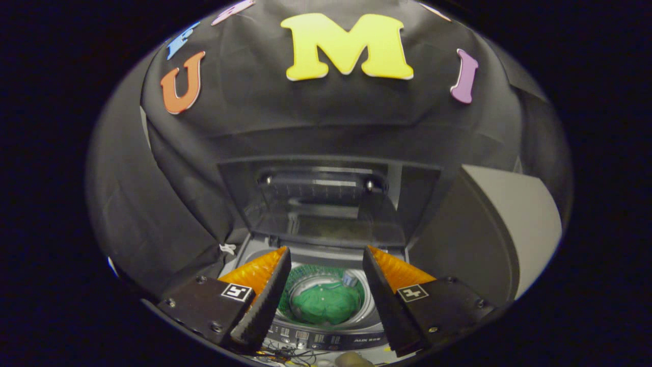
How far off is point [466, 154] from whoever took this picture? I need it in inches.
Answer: 20.1 in
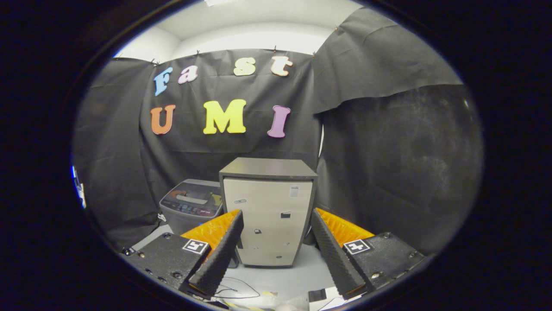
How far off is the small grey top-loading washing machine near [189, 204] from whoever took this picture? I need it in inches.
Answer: 24.7 in
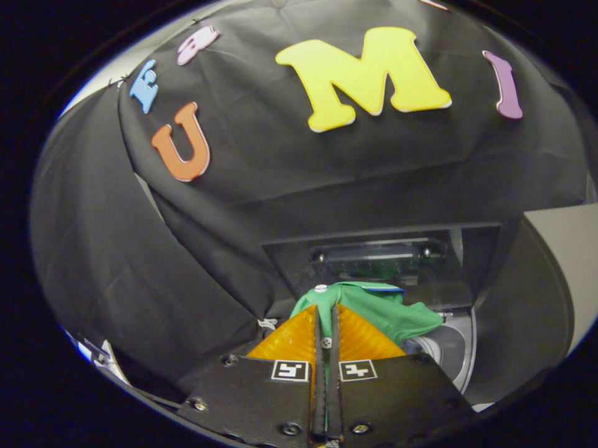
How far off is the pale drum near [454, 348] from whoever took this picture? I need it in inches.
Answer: 8.2 in
